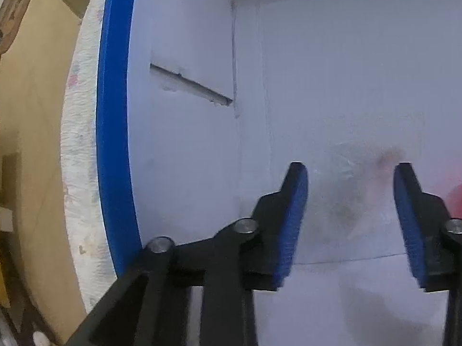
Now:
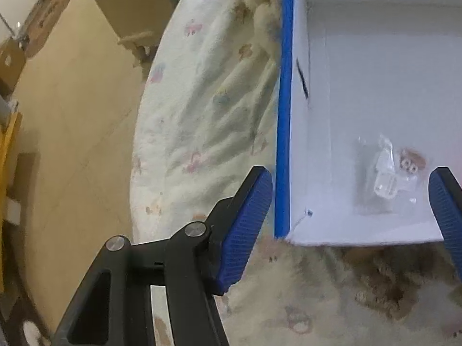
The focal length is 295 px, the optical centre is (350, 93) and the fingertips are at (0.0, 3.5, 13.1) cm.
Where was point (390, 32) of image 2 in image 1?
out of view
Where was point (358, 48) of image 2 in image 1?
[307, 14]
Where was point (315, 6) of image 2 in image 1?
out of view
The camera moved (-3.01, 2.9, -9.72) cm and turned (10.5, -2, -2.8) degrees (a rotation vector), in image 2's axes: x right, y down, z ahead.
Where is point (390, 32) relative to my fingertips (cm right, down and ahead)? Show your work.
Match in image 1: out of view, so can't triangulate
Estimated depth ≈ 29.9 cm
Right of the camera = (x - centre x) × depth / focal length = (390 - 350) × 29.9 / 295 = 4.1 cm
Down from the camera = (y - centre y) × depth / focal length = (32 - 93) × 29.9 / 295 = -6.2 cm
Offset = (right, down, depth) - fingertips = (4.1, -6.2, 29.9) - (0.0, 3.5, 13.1) = (4.1, -9.7, 16.8) cm
Between the fingers? no
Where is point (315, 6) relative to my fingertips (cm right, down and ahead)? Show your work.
Match in image 1: out of view, so can't triangulate
Estimated depth ≈ 30.7 cm
Right of the camera ≈ -3.8 cm
Down from the camera ≈ -9.3 cm
Offset = (right, down, depth) - fingertips = (-3.8, -9.3, 30.7) - (0.0, 3.5, 13.1) = (-3.8, -12.8, 17.6) cm
Between the fingers? no
